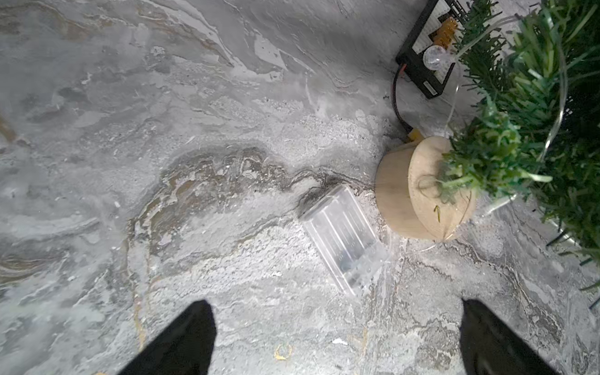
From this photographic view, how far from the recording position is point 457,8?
0.367 metres

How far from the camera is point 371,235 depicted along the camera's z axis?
27.9cm

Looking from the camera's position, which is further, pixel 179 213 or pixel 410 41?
pixel 410 41

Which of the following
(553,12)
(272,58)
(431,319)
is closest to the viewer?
(553,12)

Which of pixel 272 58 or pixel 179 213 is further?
pixel 272 58

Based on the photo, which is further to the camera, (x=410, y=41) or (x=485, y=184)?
(x=410, y=41)

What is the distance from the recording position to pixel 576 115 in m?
0.140

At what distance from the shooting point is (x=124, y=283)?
223 millimetres

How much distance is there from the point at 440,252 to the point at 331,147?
170 mm

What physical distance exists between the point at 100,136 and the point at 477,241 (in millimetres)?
390

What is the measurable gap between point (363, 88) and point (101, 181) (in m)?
0.237

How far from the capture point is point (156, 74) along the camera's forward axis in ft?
0.782

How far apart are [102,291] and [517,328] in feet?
1.439

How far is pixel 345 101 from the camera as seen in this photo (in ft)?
0.999

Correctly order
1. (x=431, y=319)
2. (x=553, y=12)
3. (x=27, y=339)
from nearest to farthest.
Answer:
(x=553, y=12) → (x=27, y=339) → (x=431, y=319)

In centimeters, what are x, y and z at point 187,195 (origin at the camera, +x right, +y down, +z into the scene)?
(-8.1, 0.3, 24.1)

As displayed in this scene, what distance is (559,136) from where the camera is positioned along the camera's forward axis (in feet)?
0.468

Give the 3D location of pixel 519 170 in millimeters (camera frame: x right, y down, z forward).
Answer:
(111, -8, 142)

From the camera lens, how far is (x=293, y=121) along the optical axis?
279 millimetres

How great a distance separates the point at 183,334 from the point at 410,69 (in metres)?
0.338

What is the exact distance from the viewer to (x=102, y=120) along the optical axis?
0.735 ft

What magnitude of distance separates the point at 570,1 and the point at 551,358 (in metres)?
0.451

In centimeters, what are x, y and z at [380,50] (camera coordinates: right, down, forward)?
(9.3, -14.8, 33.0)
